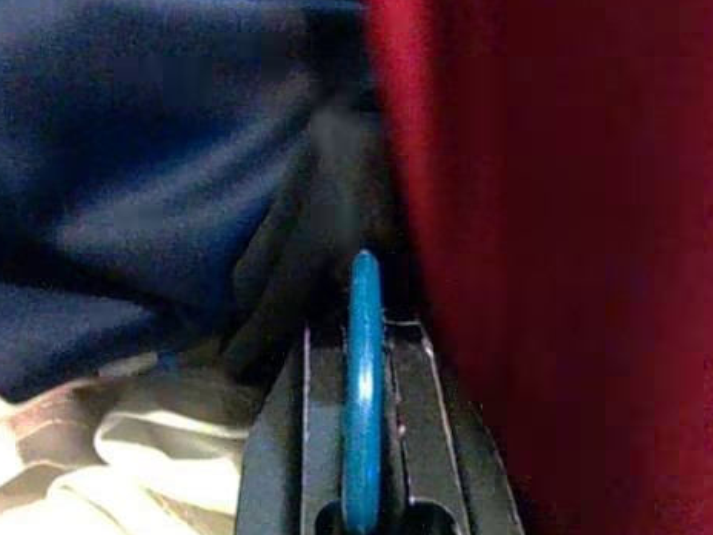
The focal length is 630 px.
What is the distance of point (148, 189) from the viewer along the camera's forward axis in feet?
0.29

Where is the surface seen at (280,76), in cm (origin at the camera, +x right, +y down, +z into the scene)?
(-1.2, -3.0, 9.7)

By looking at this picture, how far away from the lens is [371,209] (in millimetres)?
87

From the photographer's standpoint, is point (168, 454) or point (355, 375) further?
point (168, 454)

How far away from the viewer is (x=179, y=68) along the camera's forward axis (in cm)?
8.5

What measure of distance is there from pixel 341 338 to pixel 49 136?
0.161 feet

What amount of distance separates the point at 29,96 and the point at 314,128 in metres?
0.04

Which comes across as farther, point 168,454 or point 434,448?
point 168,454

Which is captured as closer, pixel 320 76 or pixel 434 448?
pixel 434 448

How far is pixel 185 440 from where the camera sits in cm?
10.0

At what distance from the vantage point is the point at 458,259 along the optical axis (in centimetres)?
8.7

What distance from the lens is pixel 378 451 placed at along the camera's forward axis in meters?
0.07

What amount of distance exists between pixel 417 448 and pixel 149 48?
0.06m

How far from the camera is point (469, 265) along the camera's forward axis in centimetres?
8.6

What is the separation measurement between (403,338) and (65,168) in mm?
53

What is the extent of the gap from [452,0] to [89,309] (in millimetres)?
68

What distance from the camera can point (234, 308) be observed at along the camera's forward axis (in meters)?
0.10

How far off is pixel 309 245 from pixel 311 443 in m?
0.03

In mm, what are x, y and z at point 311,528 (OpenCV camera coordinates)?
(-5, 26, 63)

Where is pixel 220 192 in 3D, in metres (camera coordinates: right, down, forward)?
(-0.019, -0.010, 0.085)

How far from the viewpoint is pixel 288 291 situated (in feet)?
0.28
